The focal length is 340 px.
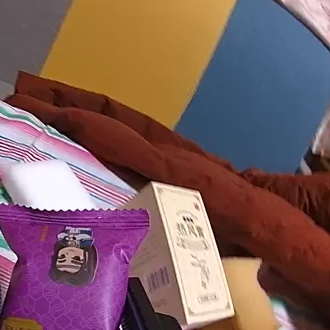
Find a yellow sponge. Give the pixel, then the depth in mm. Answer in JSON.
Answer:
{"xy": [249, 318], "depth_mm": 213}

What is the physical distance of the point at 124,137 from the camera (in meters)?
0.355

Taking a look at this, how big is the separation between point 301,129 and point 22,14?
2.678 feet

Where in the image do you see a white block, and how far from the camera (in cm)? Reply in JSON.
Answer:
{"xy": [50, 186], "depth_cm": 24.0}

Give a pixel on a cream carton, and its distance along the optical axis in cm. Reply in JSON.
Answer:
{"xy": [190, 250], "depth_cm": 21.2}

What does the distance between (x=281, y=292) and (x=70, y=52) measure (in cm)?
72.9

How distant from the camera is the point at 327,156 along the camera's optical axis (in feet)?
3.713

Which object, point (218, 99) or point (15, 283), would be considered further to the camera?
point (218, 99)

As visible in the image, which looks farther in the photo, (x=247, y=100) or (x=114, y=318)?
(x=247, y=100)

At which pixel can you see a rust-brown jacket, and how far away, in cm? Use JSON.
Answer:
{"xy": [305, 224], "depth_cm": 31.0}

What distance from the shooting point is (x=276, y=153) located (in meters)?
0.906

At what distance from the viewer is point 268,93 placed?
862mm

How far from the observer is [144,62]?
823 millimetres

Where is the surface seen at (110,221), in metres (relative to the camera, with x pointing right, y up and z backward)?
(-0.019, -0.020, -0.116)

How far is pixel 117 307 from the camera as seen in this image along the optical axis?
0.321 ft

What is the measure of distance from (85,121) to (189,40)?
0.546 m

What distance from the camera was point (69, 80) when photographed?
82.9cm

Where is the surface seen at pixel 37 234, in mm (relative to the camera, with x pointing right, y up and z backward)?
(-42, -24, -106)

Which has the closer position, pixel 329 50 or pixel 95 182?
pixel 95 182

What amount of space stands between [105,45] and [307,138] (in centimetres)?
60.5

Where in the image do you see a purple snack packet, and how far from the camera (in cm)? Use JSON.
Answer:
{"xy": [72, 285], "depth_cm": 9.5}

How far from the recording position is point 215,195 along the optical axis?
31.2 cm
